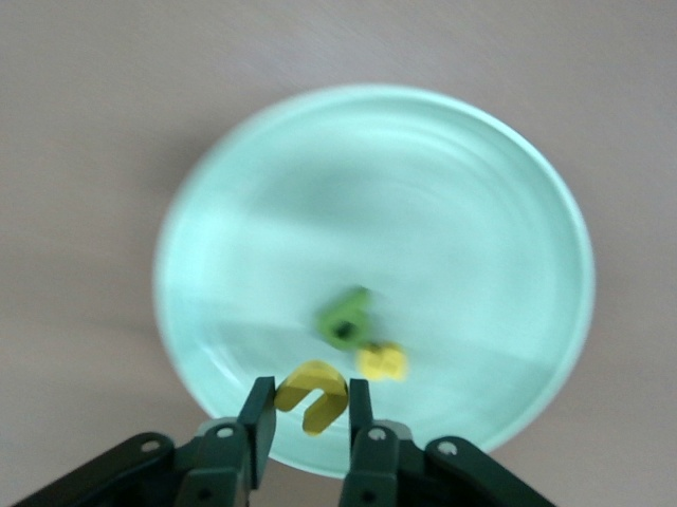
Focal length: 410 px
Q: Length of the straight line joining the spot at pixel (249, 188) and the spot at pixel (135, 389)?
A: 225 mm
B: 91 mm
C: 355 mm
D: 143 mm
A: D
Q: Which is closer to where the photo was taken from, the spot at pixel (135, 389) or the spot at pixel (249, 188)?
A: the spot at pixel (135, 389)
B: the spot at pixel (249, 188)
A: B
Q: i need the depth for the green plate located at (370, 190)
A: 443 mm
B: 293 mm
C: 668 mm
D: 194 mm
A: D
Q: Looking at this photo, what's the depth of the spot at pixel (149, 194)?
A: 125 mm
B: 201 mm
A: B
